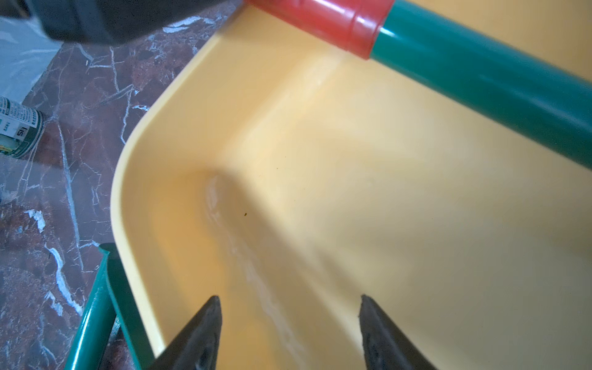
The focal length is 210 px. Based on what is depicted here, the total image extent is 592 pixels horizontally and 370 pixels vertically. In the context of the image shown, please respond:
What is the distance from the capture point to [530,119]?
76 millimetres

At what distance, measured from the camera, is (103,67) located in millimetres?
289

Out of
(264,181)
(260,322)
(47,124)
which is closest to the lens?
(260,322)

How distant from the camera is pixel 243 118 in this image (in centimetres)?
16.6

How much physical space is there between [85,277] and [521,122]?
340mm

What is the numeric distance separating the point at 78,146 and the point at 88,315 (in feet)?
0.679

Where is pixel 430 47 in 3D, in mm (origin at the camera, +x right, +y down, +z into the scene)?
(54, -50, 80)

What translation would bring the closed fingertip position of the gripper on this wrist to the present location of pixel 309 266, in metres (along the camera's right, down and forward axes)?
(0.013, 0.000, 0.045)

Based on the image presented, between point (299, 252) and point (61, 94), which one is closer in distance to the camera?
point (299, 252)

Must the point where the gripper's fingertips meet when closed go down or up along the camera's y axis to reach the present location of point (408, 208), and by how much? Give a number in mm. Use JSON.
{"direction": "up", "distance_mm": 38}

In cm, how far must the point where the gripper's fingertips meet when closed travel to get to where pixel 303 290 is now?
4.6

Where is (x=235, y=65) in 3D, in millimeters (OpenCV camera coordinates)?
(-36, -75, 138)

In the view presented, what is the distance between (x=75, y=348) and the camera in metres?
0.162

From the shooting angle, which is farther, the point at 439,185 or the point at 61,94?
the point at 61,94

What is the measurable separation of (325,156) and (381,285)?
8.6 cm

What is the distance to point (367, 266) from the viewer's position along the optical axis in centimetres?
13.0

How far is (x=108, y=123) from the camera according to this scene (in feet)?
0.843

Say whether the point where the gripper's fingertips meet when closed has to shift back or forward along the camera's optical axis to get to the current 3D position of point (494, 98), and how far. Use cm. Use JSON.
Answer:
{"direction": "back", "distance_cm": 1.7}

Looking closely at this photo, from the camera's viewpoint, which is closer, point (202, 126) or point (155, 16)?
point (155, 16)

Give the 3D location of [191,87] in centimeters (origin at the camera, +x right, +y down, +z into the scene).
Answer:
(-6.1, -5.7, 12.9)

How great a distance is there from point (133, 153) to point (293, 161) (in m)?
0.103

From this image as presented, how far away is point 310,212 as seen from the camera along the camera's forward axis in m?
0.148

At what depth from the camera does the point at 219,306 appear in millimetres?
90

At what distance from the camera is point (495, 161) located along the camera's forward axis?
0.121 m

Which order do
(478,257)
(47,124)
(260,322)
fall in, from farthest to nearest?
(47,124) → (260,322) → (478,257)

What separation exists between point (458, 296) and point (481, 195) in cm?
5.5
